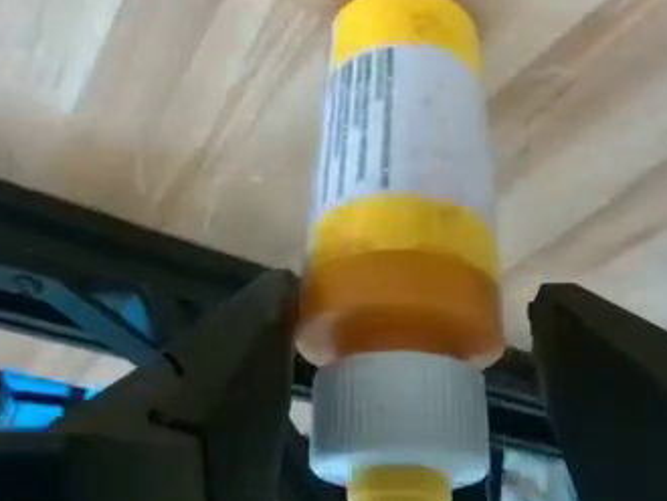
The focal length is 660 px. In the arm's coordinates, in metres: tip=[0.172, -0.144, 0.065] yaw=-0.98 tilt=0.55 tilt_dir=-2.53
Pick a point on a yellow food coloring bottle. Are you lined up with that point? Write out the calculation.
Yellow food coloring bottle: at (397, 162)
Where the gripper would land: (421, 302)
Offset right in the image ≈ -0.004 m
Offset up in the image ≈ 0.014 m
Image right, in the arm's axes = (cos(yaw), sin(yaw)) = (cos(-0.98), sin(-0.98)) = (0.557, -0.830)
Image up, in the arm's axes = (-sin(yaw), cos(yaw)) = (0.830, 0.557)
Move = offset right × image right + offset up × image up = -0.004 × (0.557, -0.830) + 0.014 × (0.830, 0.557) = (0.009, 0.011) m
Goal = tip + move = (0.172, -0.144) + (0.009, 0.011) = (0.181, -0.133) m
Distance to move = √(0.009² + 0.011²) = 0.014 m
Lined up (within 0.02 m)? 0.014 < 0.02, so yes
